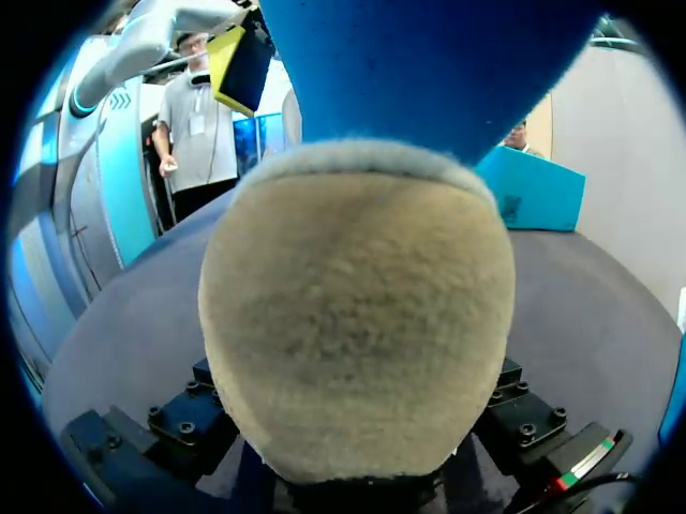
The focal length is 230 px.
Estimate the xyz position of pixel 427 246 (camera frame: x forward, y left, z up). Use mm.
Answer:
(42, -13, 3)

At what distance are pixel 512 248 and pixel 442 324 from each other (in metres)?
0.307

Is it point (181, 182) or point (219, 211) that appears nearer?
point (219, 211)

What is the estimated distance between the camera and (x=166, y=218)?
31.30 inches

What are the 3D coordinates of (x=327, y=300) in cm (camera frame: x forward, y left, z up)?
(4.0, 0.5, -0.7)

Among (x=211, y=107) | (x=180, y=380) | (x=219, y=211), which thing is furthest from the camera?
(x=211, y=107)

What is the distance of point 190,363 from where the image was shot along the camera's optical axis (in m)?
0.118

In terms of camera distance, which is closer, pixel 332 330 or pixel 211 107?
pixel 332 330

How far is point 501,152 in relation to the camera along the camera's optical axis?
269mm

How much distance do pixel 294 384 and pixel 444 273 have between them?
37 mm

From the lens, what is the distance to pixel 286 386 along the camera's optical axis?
3.9 cm

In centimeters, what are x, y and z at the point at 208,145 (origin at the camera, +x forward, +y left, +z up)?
(81.3, 73.1, 58.0)

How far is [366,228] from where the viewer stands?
0.042 metres

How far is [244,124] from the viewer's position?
1.547 m

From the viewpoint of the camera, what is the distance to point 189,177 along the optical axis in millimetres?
785

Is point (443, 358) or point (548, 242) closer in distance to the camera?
point (443, 358)

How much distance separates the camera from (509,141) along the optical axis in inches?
42.46

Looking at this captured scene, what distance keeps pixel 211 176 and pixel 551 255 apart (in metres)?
1.272

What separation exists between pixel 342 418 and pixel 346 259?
33 millimetres

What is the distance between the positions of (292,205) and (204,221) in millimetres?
484

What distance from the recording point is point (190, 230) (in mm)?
353

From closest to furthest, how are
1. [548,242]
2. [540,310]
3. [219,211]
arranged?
[540,310] → [548,242] → [219,211]

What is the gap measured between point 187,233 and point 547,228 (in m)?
0.719
